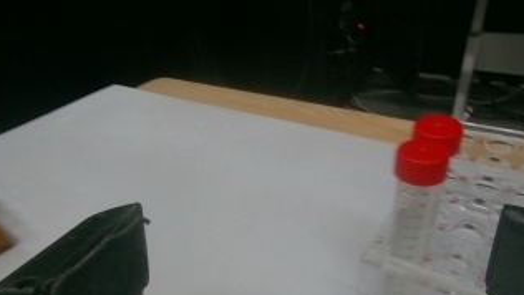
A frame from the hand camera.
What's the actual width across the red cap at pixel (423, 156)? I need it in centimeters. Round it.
Close to 2 cm.

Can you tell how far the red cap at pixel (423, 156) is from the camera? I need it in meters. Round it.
Somewhere near 0.14 m.

